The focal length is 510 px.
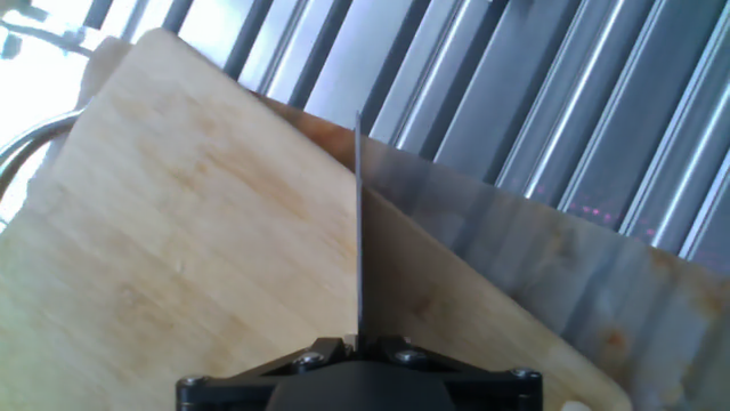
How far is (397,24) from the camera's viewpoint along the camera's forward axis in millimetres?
292

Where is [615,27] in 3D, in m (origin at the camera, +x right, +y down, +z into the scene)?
(0.141, -0.099, 0.296)

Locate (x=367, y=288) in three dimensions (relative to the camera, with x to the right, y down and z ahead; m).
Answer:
(0.000, 0.047, 0.279)

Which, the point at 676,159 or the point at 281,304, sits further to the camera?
the point at 676,159

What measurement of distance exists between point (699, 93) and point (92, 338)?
36.5cm

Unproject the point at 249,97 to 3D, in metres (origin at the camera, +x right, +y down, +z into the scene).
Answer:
(-0.063, -0.055, 0.273)

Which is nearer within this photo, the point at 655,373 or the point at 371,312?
the point at 371,312

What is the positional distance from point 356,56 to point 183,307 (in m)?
0.167

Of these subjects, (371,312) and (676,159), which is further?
(676,159)

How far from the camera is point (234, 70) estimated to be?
0.290 m

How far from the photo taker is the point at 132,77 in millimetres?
270

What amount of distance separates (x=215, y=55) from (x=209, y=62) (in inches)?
0.70

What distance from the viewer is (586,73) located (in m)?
0.297

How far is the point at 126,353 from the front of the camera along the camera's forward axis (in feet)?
0.901

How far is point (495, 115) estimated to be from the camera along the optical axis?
296 mm

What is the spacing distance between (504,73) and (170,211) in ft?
0.656

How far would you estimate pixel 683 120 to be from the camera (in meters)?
0.300

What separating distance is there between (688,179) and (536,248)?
3.84 inches

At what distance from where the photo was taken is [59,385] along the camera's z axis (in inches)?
10.78

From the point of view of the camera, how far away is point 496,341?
282 mm

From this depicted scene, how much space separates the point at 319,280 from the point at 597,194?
0.167 metres
